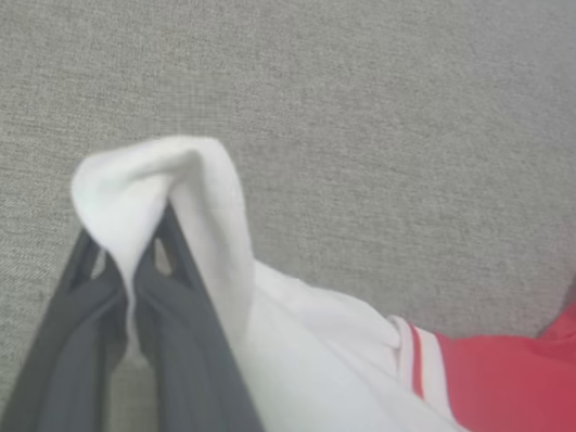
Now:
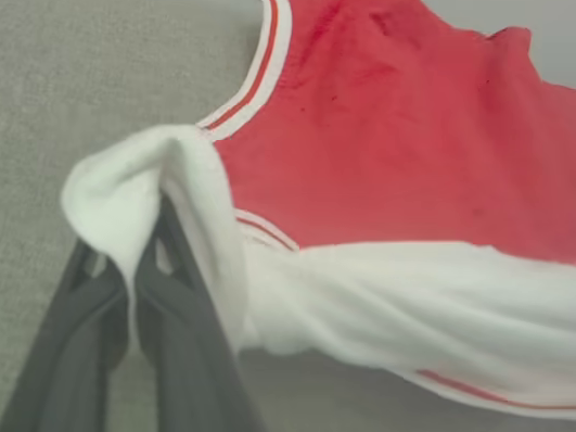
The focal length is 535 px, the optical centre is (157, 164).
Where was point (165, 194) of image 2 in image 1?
moved
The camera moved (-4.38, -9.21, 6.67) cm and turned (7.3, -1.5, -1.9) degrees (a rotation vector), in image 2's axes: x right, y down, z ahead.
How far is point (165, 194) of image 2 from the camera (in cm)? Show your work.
In image 1: it moved, so can't triangulate
Depth by eye ≈ 9.2 cm
